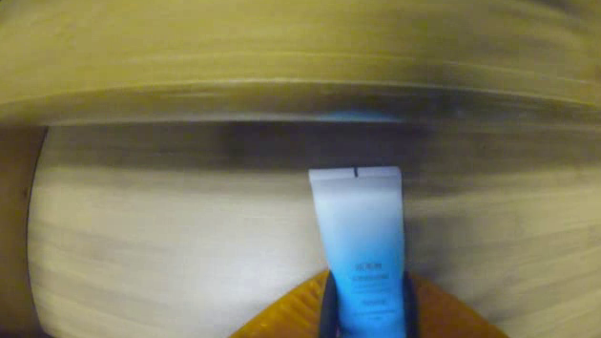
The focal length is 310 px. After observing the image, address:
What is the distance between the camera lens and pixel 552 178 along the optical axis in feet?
0.52

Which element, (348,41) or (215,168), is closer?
(348,41)

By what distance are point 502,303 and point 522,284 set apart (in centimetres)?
1.9

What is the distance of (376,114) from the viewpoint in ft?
0.24

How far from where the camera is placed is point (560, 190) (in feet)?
0.51

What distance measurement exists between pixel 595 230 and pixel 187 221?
0.897 ft

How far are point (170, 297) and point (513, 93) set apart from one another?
0.20 metres

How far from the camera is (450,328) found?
3.32 inches

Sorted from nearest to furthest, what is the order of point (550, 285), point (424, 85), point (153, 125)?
point (424, 85)
point (550, 285)
point (153, 125)

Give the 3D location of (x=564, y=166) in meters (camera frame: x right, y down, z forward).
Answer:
(0.181, -0.001, 0.161)

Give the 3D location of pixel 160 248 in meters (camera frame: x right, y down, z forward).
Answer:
(-0.088, 0.054, 0.172)

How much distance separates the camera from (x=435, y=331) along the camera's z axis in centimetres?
8.4

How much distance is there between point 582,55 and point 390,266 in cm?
12.6

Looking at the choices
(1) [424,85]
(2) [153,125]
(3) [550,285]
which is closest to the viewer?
(1) [424,85]

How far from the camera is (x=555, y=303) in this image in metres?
0.13

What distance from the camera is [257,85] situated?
0.07 m

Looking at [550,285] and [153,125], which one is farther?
[153,125]

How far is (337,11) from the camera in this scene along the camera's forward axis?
0.07m

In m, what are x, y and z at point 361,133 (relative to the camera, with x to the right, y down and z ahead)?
(0.036, -0.025, 0.184)

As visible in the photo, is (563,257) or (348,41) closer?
(348,41)

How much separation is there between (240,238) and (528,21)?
0.580ft

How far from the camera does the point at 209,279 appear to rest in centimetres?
16.4

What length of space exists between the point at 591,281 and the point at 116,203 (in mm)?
332
